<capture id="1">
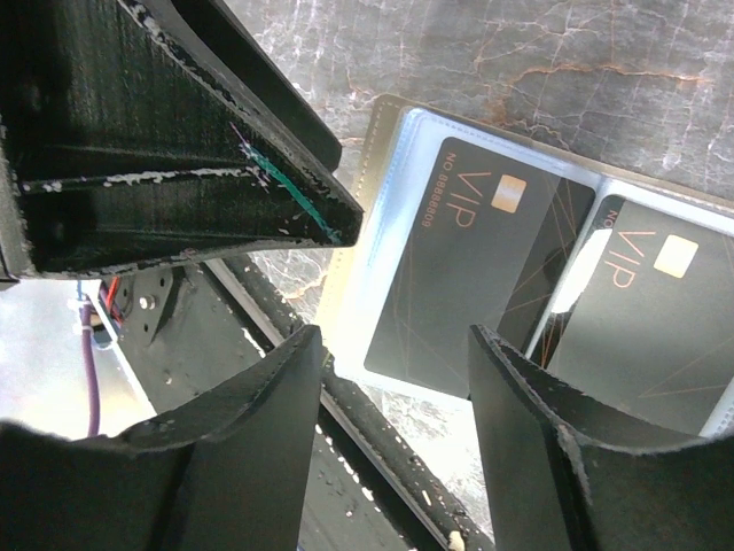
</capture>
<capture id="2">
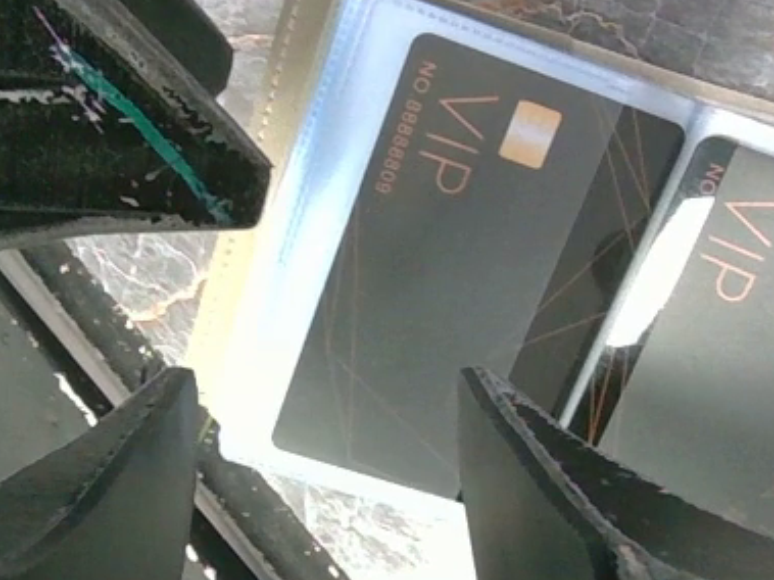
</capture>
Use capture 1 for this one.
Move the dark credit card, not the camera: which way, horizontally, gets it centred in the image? left
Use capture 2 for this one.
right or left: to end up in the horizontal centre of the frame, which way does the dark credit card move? left
